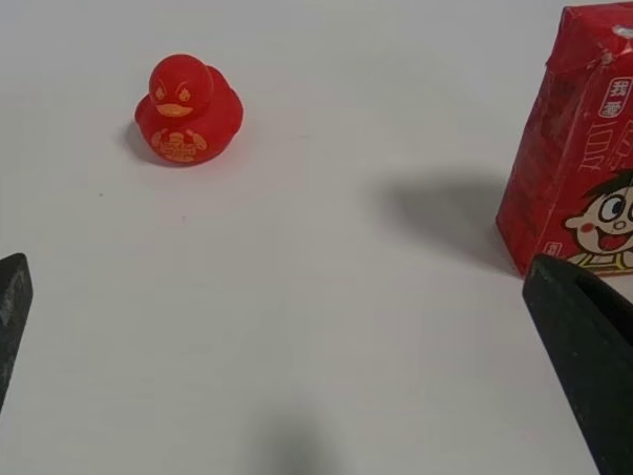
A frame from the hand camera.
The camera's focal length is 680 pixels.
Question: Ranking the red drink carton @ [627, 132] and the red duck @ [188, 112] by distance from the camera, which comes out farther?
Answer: the red duck

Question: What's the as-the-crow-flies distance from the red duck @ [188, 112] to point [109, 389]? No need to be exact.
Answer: roughly 142 mm

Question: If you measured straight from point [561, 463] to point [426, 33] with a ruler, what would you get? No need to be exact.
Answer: roughly 297 mm

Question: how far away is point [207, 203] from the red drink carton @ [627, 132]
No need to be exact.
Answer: roughly 175 mm

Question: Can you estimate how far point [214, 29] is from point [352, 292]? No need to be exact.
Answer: roughly 244 mm

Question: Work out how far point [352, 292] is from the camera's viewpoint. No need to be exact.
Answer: roughly 287 mm

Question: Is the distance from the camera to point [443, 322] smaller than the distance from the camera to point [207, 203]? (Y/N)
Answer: Y

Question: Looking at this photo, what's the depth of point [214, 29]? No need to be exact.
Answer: roughly 452 mm

